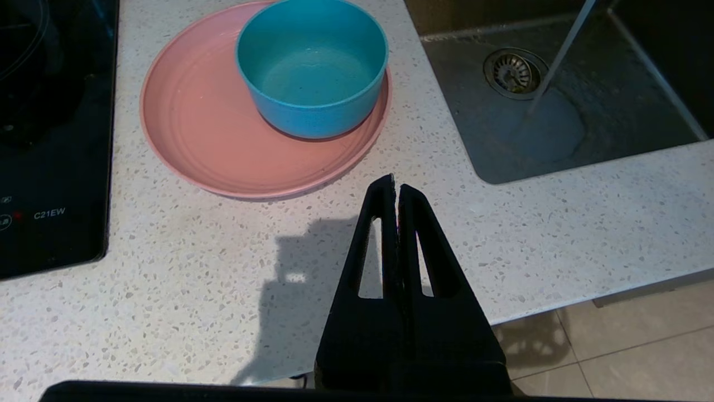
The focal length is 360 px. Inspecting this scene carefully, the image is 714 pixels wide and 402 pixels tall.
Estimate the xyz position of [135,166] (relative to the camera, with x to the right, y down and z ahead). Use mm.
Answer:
(-182, -33, 292)

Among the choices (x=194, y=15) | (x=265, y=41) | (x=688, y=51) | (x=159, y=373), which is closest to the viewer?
(x=159, y=373)

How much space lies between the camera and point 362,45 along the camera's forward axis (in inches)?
11.87

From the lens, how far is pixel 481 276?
26.0cm

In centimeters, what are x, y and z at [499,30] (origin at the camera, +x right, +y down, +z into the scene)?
(25.6, -32.4, 66.8)

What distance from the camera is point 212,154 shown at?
291mm

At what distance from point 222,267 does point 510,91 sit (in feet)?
1.83

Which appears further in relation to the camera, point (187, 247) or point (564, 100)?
point (564, 100)

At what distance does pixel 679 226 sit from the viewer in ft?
0.92

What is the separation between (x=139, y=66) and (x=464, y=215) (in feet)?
1.05

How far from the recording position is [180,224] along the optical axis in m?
0.27

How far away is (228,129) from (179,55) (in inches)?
3.41

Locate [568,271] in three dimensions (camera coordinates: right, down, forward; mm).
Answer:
(151, 47, 264)

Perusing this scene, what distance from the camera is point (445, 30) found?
64.4 centimetres

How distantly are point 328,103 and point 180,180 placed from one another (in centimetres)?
13.5

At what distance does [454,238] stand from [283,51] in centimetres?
21.3

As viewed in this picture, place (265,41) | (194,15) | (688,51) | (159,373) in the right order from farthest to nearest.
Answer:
1. (688,51)
2. (194,15)
3. (265,41)
4. (159,373)

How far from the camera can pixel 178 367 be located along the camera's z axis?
23.2 centimetres

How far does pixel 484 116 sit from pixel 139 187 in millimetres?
510

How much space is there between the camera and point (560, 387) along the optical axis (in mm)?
986

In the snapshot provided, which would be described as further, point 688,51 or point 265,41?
point 688,51

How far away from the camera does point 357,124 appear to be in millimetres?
290

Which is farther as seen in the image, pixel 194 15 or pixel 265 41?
pixel 194 15
